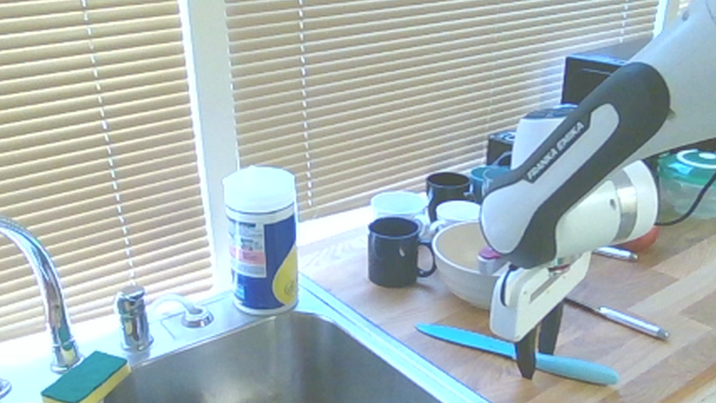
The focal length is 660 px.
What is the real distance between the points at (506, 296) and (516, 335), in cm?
4.9
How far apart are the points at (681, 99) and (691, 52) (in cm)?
3.3
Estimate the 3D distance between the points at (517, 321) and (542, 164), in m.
0.238
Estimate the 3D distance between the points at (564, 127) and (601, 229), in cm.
13.6
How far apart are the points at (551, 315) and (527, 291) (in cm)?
13.5
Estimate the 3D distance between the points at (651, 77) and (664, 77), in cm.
0.9
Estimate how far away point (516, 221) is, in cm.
63.3
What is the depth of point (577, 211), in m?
0.633
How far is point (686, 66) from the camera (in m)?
0.480
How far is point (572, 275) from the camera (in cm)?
84.7
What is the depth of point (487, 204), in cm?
66.8
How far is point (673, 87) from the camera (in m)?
0.487
